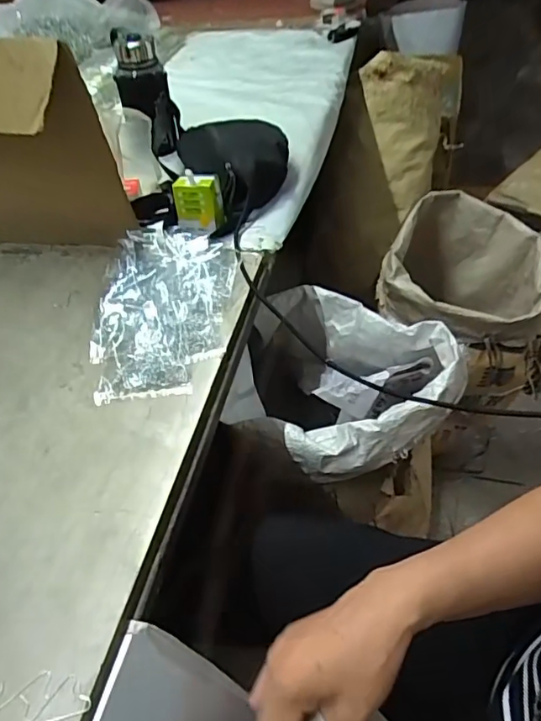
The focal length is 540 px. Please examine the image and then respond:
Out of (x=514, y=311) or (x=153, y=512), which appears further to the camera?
(x=514, y=311)

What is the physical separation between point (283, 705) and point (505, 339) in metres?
0.76

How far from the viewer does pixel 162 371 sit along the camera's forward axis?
1.785 feet

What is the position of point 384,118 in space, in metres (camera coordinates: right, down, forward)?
(0.322, -0.685, 1.534)

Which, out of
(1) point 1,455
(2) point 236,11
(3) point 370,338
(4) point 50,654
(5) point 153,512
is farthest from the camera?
(2) point 236,11

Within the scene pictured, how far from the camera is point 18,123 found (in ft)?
1.81

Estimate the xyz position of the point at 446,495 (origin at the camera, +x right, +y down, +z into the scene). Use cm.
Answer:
(41.0, 31.4, 126.5)

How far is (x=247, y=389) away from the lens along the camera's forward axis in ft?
2.50

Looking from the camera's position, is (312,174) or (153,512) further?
(312,174)

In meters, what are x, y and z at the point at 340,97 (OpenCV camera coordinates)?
(0.162, -0.605, 1.250)

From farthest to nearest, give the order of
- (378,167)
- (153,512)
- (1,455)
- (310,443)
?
(378,167)
(310,443)
(1,455)
(153,512)

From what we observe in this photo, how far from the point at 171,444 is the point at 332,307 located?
0.38 metres

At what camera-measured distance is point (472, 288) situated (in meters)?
1.22

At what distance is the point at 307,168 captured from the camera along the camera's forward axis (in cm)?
89.2

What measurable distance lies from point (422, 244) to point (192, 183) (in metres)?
0.65

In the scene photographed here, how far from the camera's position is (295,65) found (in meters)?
1.37

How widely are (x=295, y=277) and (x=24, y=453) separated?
2.983 feet

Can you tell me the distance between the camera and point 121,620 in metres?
0.38

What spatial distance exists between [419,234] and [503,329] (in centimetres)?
34.7

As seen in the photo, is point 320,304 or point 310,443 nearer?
point 310,443

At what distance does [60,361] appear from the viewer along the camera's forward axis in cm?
58.0

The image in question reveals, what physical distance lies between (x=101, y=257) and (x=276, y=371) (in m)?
0.33

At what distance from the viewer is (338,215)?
1.33 metres
